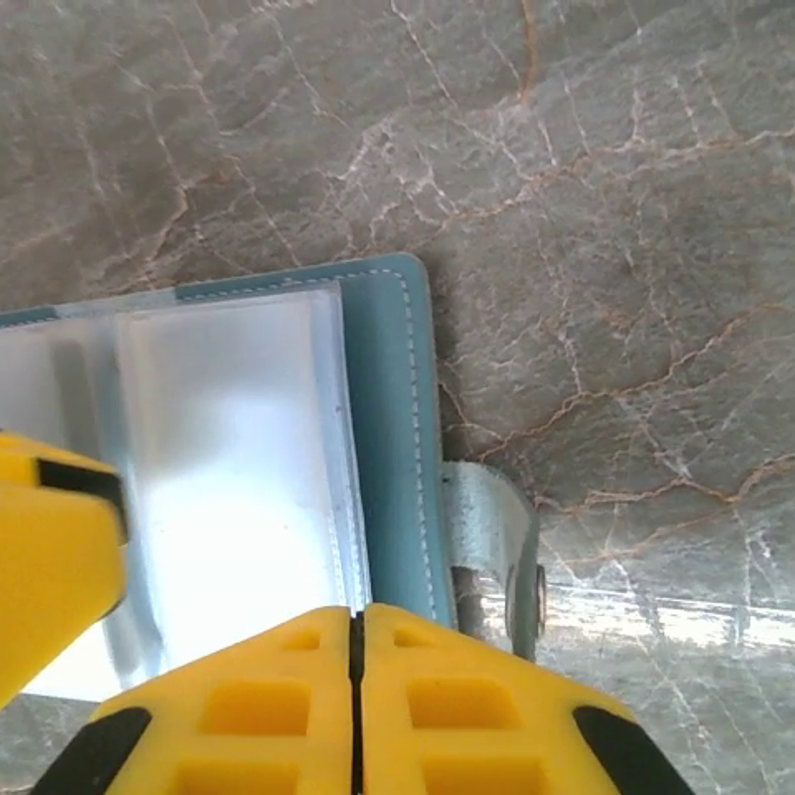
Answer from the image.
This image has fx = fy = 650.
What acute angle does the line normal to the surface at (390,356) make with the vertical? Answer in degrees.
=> About 16°.
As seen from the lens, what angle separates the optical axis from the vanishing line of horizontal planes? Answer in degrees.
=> About 68°.
